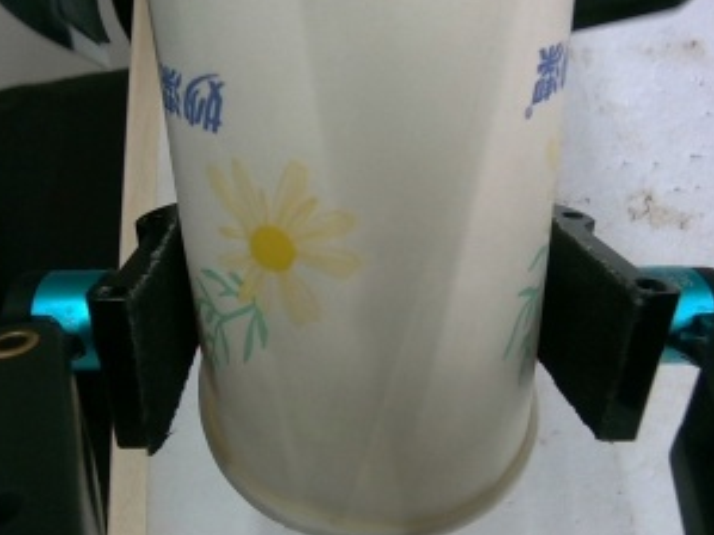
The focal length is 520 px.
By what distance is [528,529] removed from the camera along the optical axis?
15.5 centimetres

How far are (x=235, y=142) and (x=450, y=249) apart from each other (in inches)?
1.27

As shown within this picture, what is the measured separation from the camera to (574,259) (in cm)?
9.0

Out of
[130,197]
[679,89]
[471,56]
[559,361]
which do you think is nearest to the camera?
[471,56]

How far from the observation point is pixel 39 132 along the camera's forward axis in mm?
302

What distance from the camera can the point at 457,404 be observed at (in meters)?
0.083

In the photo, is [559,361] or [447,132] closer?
[447,132]

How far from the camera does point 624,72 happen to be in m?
0.209

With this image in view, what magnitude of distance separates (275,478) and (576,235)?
2.62 inches

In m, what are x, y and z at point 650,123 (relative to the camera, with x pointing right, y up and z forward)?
(0.109, 0.054, 0.202)

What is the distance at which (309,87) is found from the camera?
0.062 metres

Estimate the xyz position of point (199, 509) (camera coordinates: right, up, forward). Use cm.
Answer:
(-4.7, -7.2, 15.0)

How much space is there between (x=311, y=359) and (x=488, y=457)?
1.45 inches

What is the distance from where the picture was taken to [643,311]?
0.074 metres

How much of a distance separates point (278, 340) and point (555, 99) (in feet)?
0.172

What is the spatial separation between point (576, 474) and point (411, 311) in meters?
0.118

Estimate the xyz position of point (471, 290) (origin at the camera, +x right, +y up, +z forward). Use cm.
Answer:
(1.6, -0.3, 7.6)

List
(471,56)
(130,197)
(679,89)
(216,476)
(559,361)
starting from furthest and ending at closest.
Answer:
(679,89) → (130,197) → (216,476) → (559,361) → (471,56)

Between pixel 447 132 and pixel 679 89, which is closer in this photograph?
pixel 447 132

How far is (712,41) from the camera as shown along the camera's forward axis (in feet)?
0.708

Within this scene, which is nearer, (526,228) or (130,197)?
(526,228)

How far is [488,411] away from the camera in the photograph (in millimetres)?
87
